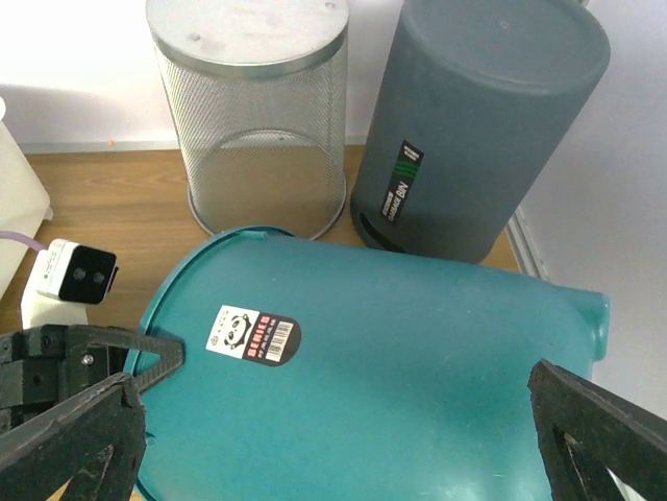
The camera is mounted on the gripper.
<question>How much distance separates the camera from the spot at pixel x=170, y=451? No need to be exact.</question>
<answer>approx. 251 millimetres</answer>
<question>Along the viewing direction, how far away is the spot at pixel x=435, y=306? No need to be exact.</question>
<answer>approx. 255 millimetres</answer>
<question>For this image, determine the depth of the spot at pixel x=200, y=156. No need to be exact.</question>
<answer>approx. 447 millimetres</answer>
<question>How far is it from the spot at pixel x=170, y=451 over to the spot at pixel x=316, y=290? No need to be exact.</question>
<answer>approx. 135 millimetres</answer>
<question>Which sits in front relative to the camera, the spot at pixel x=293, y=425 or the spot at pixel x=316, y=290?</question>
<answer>the spot at pixel x=293, y=425</answer>
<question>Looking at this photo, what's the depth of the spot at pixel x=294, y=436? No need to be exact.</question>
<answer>approx. 228 millimetres</answer>
